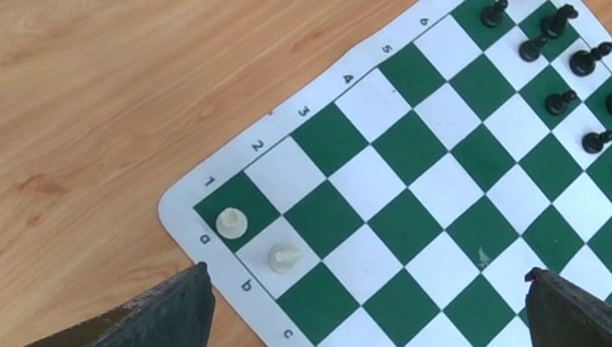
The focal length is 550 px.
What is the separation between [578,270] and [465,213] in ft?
0.295

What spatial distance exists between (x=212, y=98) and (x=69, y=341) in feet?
0.888

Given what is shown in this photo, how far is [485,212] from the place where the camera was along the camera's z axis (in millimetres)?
355

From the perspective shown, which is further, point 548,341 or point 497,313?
point 497,313

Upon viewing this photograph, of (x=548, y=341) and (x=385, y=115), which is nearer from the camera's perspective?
(x=548, y=341)

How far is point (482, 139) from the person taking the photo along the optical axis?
1.206 feet

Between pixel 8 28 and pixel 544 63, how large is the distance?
349mm

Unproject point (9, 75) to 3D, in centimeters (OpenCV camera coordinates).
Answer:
(-17.1, -5.6, 34.7)

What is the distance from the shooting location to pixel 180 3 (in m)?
0.369

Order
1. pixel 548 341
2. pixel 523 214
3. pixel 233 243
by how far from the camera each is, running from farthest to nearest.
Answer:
pixel 523 214, pixel 233 243, pixel 548 341

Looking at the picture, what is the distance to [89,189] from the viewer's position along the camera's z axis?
335 millimetres

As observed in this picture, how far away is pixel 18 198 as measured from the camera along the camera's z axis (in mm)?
330

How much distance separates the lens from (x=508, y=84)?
1.246ft

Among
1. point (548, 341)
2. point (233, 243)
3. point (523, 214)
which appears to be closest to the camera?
point (548, 341)

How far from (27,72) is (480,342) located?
0.321 meters

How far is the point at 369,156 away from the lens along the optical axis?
356 mm

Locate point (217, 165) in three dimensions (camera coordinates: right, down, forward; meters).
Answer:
(-0.053, -0.004, 0.345)

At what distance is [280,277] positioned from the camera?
0.332 m

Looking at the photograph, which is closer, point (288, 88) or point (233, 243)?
point (233, 243)

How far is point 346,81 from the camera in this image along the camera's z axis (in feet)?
1.204

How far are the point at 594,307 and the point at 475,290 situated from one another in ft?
0.808

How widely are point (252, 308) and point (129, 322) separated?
0.750 ft

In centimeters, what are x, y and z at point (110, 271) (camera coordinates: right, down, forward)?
(-11.0, 5.7, 32.5)
